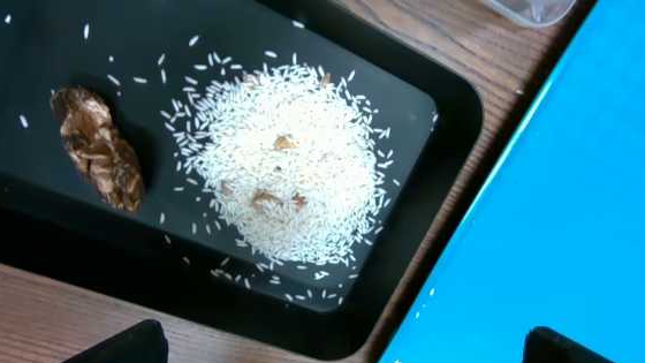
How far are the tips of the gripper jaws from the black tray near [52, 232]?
approximately 8.4 in

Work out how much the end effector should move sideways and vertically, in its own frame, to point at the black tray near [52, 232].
left: 6.8 in, then down: 1.4 in

